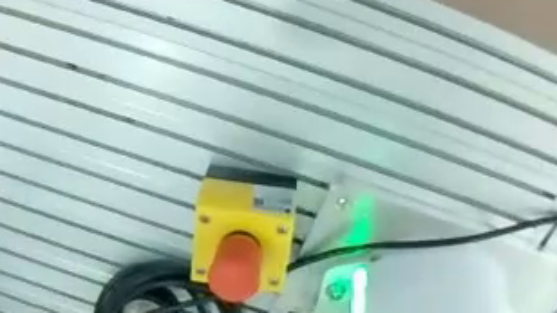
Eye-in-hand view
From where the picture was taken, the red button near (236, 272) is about 45 cm away.
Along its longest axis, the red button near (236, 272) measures 5 cm.
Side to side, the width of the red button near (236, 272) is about 3 cm.
